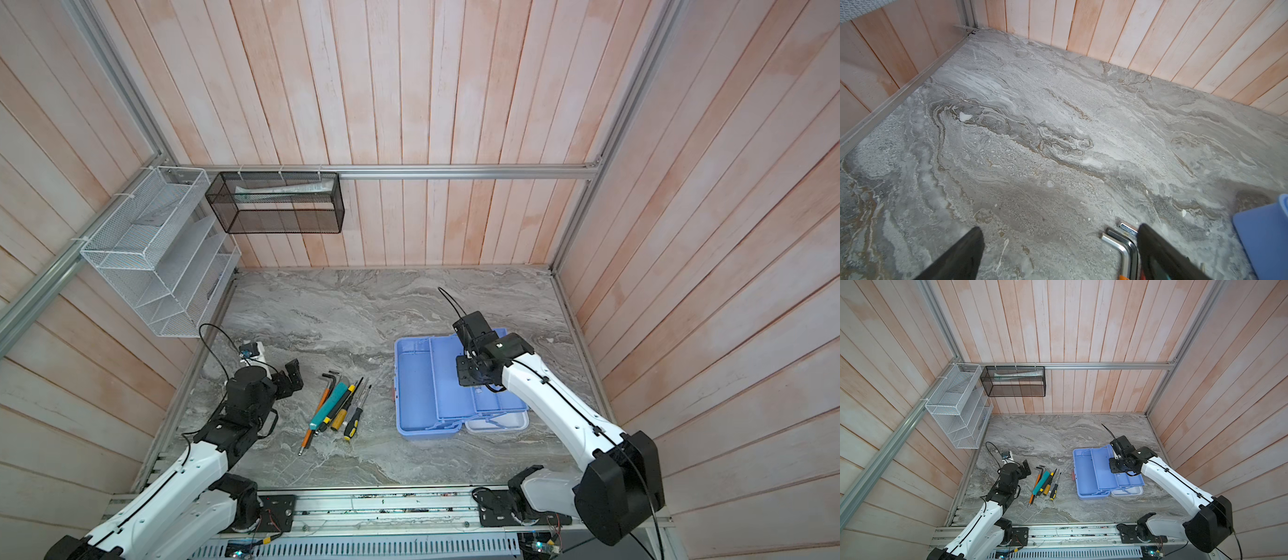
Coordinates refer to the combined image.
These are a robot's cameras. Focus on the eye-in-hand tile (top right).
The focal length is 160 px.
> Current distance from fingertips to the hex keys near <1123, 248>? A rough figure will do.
0.15 meters
